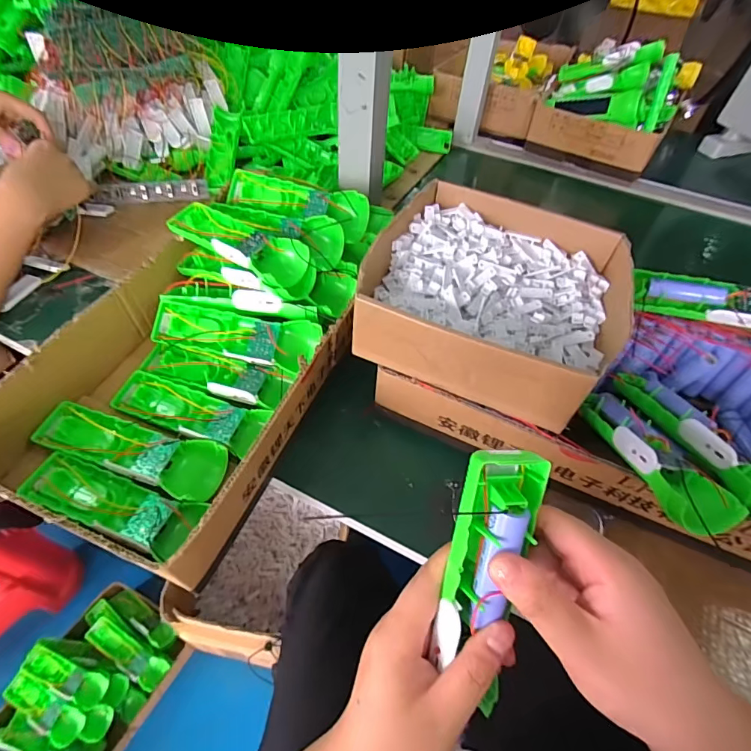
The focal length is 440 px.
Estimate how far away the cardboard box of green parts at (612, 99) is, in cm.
77.7
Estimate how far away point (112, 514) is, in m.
0.338
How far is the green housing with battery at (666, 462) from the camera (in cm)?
34.5
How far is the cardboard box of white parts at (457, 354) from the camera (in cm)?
40.1
